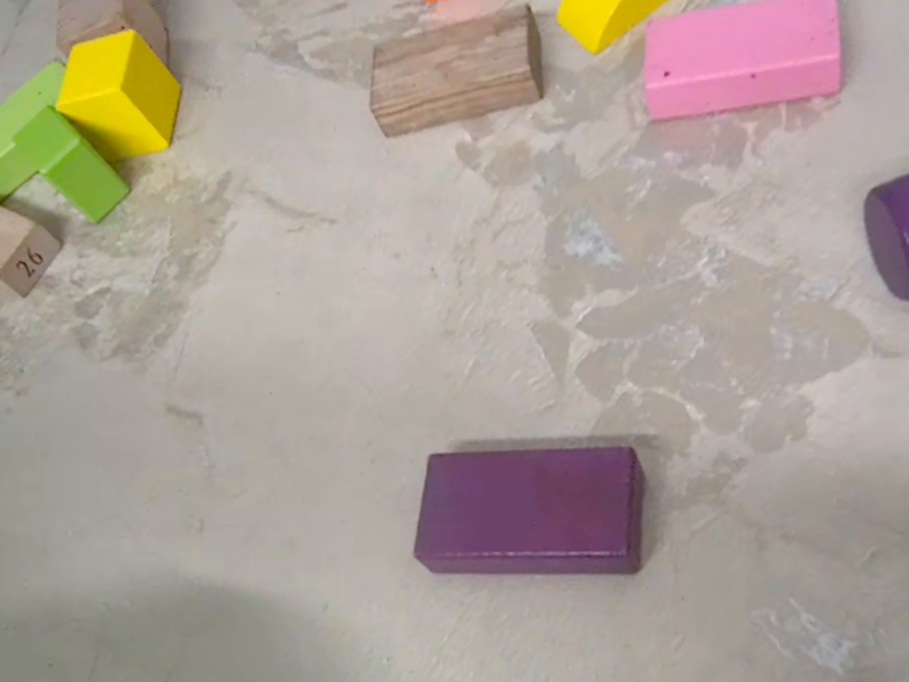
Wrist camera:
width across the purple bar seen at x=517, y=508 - 3.1 centimeters.
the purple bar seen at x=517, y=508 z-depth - 23.9 centimeters.
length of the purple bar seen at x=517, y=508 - 6.0 centimeters.
